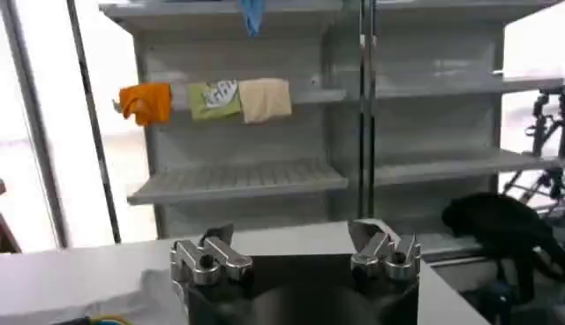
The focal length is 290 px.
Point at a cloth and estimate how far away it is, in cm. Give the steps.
Pixel: (263, 93)
Opposite edges: (241, 103), (289, 97)
Span in pixels = sqrt((289 - 241)**2 + (103 - 97)**2) = 48 px
Actual span ~ 18.7 cm
Distance = focal length * actual span / span in pixels = 290 * 18.7 / 48 = 113.0 cm
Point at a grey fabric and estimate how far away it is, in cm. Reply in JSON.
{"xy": [150, 307], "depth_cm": 43.8}
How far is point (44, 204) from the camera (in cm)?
177.0
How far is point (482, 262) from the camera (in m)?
1.252
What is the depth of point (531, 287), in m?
1.194
